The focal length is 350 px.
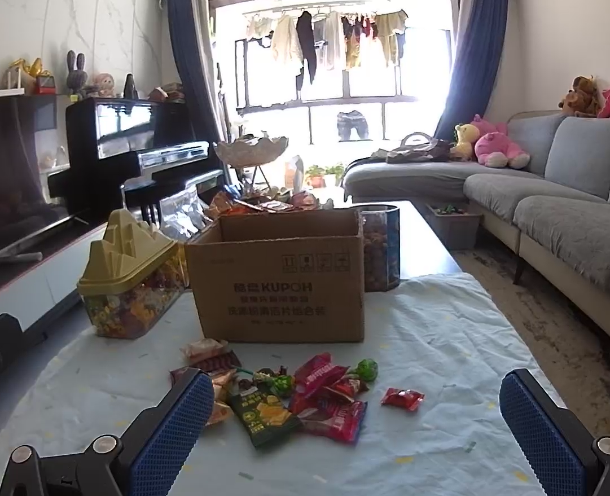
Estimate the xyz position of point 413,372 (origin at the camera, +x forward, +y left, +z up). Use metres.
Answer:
(0.377, -0.125, -0.147)

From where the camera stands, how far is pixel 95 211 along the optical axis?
1797 millimetres

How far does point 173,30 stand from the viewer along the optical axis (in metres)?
2.55

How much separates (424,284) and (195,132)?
2771 mm

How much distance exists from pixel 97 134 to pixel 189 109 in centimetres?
123.9

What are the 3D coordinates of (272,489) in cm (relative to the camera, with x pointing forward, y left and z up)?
(24.7, 3.6, -20.6)

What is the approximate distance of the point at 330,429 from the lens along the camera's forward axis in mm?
297

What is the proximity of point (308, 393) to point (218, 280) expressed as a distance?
0.631 ft

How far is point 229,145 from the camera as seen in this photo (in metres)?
0.79

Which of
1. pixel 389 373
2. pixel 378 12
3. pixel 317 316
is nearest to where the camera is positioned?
pixel 389 373

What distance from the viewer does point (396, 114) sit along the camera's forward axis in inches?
160.80

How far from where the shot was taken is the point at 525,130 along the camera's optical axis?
2.11 m

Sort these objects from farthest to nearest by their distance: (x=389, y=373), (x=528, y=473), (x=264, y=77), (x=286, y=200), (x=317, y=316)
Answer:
(x=264, y=77) > (x=286, y=200) > (x=317, y=316) > (x=389, y=373) > (x=528, y=473)

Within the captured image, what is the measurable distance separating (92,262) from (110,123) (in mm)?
1746

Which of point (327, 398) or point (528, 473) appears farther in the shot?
point (327, 398)

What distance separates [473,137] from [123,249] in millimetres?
2618

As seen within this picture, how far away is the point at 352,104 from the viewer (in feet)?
13.64

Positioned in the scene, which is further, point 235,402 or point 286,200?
point 286,200

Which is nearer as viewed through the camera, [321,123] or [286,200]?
[286,200]

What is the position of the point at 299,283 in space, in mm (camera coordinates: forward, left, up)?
(429, 6, -44)

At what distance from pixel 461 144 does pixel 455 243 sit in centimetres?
106.6

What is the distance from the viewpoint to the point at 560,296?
1.18 metres

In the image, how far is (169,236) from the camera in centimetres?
72.5
